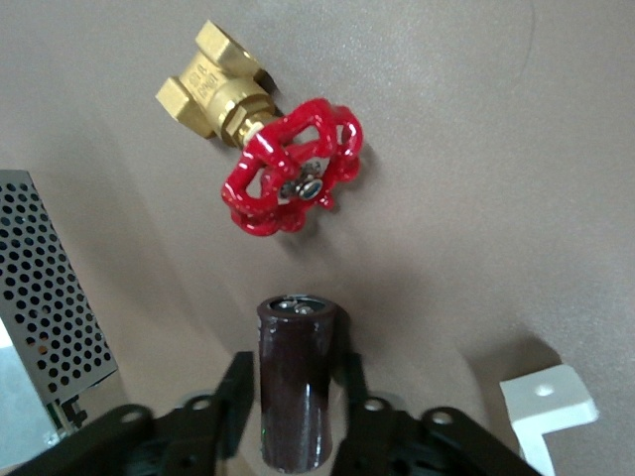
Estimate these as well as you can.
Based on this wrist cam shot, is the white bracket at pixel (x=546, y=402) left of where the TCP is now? no
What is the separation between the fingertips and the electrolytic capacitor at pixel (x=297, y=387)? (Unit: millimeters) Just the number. 31
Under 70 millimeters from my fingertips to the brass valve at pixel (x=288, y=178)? no
